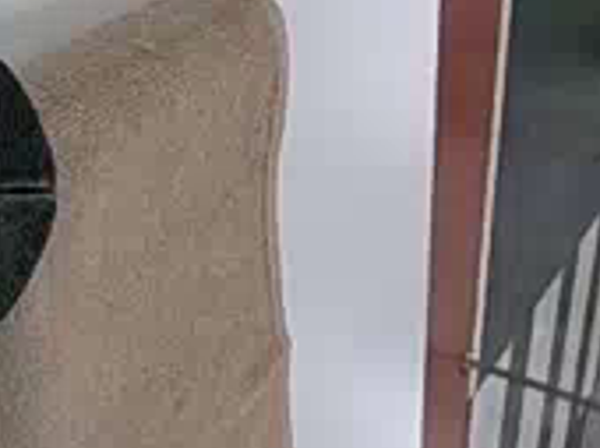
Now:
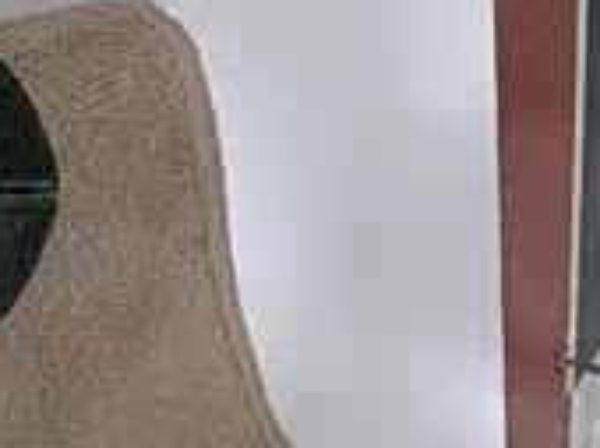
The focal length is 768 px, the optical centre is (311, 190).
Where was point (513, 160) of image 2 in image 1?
[432, 158]
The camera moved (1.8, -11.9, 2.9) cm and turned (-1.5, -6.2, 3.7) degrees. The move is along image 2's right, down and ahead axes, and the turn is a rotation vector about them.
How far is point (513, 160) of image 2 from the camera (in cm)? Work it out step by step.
Match in image 1: (432, 158)
Lens distortion: small
Without the rotation = (432, 158) rotated by (1.5, 6.2, -3.7) degrees = (516, 126)
Shift in y = 126 - 160 = -34 px
Pixels from centre = 126 - 190 = -64 px
Depth = (focal length * move down - pixels from centre * move ahead) / shift = (768 * (-11.9) - (-64) * 2.9) / (-34) = (-9139.2 - (-185.6)) / (-34) = -8953.6 / (-34) = 263.3 cm
